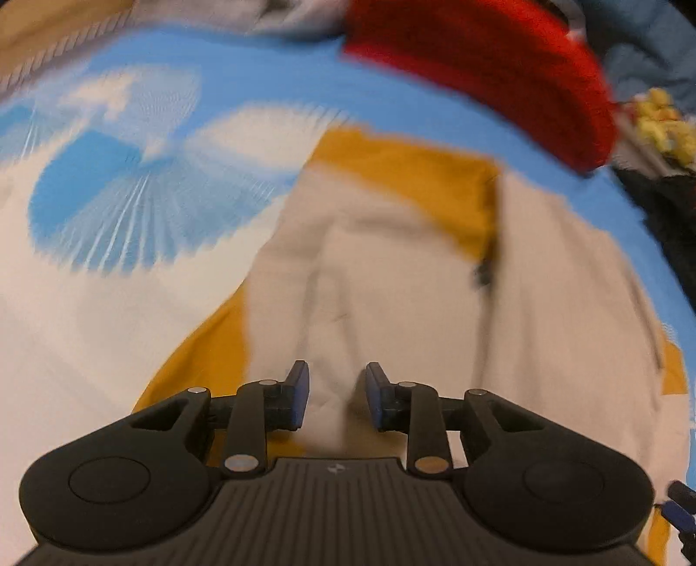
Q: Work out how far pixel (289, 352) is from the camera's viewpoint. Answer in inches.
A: About 6.7 inches.
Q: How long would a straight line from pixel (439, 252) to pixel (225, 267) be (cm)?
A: Roughly 15.2 centimeters in a straight line.
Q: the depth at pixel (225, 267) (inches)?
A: Its depth is about 8.7 inches.
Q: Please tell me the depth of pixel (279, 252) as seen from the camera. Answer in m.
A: Approximately 0.201 meters.
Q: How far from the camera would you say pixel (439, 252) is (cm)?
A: Close to 22.5 centimeters.
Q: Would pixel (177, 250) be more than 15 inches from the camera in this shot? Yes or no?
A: no
